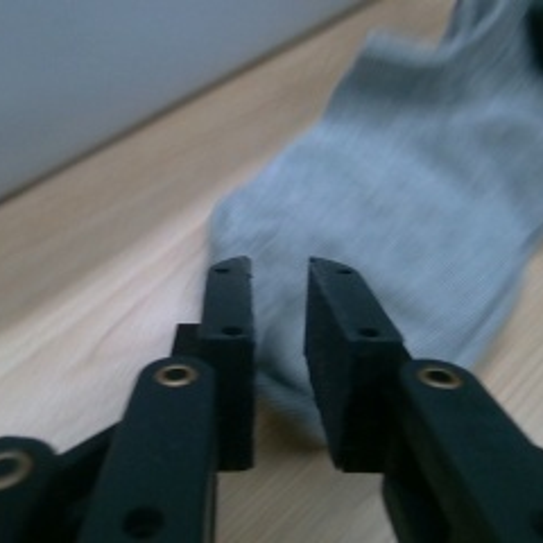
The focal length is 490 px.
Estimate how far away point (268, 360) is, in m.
0.108
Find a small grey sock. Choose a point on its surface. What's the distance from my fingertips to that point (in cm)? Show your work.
Where the fingertips would meet: at (272, 304), depth ≈ 11.4 cm
Small grey sock: at (458, 145), depth ≈ 17.0 cm
Ahead = object depth - fingertip depth = 17.0 - 11.4 = 5.6 cm
Right of the fingertips ≈ 6.9 cm
Down from the fingertips ≈ -5.1 cm
Total distance = sqrt(ahead^2 + right^2 + down^2) = sqrt(5.6^2 + 6.9^2 + (-5.1)^2) = 10.2 cm
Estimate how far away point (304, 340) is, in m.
0.102
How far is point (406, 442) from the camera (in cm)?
7.0
